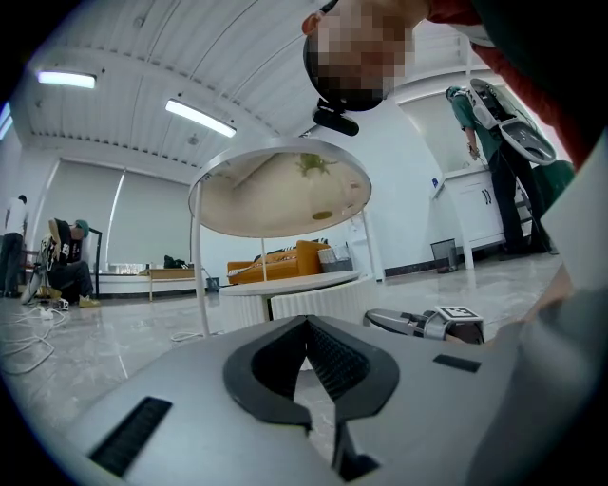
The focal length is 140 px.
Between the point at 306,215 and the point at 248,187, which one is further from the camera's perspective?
the point at 306,215

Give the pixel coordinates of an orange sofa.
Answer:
(275, 260)

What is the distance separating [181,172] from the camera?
249.3cm

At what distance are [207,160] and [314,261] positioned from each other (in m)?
3.33

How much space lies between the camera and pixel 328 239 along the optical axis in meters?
2.01

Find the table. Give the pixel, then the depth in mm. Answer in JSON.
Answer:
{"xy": [279, 191], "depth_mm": 359}

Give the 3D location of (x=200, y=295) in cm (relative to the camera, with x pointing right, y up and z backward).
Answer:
(-17.3, -8.5, -20.3)

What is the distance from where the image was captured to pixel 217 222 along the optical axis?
46.1 cm

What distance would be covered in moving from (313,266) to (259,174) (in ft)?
4.33

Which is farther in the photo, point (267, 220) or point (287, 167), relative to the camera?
point (267, 220)

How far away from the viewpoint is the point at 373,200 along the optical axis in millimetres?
1663

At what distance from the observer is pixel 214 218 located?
0.43 m

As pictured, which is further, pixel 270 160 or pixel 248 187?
pixel 248 187

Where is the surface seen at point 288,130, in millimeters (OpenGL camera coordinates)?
(-307, 2228, -2346)

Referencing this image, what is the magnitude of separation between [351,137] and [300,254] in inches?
77.52

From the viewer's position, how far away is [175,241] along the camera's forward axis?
7.884 feet

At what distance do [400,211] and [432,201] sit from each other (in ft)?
1.30

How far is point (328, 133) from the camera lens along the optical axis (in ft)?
6.83

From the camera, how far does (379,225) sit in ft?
5.31
